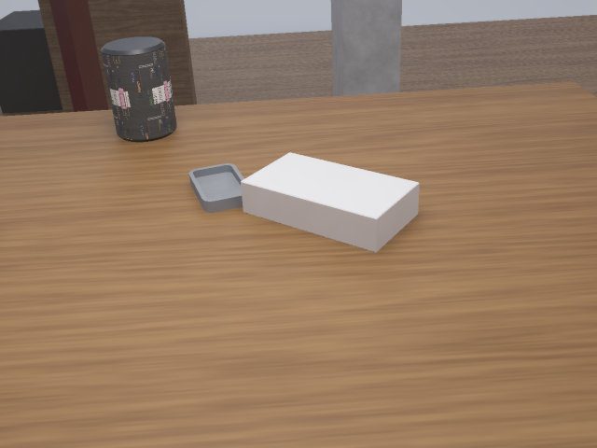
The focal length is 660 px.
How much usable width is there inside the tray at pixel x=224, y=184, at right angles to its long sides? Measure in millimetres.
41 mm.
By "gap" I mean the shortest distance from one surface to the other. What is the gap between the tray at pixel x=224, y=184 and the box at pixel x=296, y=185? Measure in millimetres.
5 mm.
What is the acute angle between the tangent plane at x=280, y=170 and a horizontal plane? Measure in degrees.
0°.
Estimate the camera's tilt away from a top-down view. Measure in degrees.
61°.
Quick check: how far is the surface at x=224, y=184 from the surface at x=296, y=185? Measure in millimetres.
106 mm.
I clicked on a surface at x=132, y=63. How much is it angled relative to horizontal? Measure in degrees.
90°.
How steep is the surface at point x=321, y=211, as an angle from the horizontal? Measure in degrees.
90°.
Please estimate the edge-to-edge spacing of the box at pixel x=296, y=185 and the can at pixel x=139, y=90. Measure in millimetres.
206 mm.
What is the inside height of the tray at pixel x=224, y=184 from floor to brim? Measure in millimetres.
8 mm.
